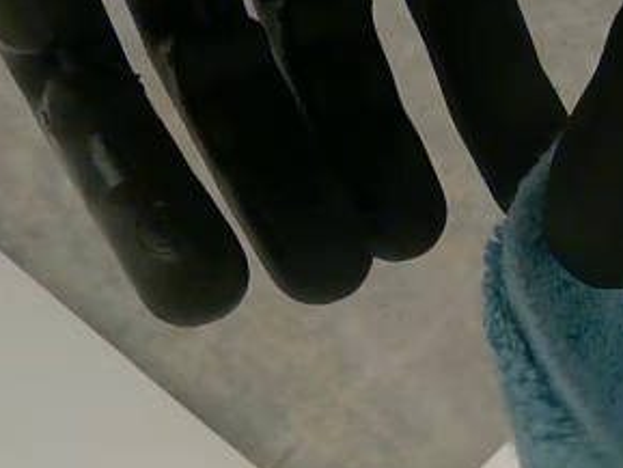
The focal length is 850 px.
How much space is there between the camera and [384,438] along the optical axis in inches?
28.99

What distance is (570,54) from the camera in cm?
69.2

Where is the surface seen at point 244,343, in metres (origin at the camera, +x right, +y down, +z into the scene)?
(-0.056, 0.095, 0.733)

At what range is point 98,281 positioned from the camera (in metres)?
0.731

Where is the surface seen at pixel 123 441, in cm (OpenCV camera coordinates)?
(-13.6, 15.3, 63.0)

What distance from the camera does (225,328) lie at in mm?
732

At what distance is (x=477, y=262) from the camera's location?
2.347 feet

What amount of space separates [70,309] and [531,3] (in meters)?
0.458

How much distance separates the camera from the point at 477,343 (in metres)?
0.723

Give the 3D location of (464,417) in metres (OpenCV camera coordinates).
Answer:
(0.136, 0.162, 0.730)

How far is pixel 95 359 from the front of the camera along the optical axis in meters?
0.704

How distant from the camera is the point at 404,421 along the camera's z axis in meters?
0.734

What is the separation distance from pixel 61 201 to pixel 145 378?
0.527ft

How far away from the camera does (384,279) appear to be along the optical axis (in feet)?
2.363
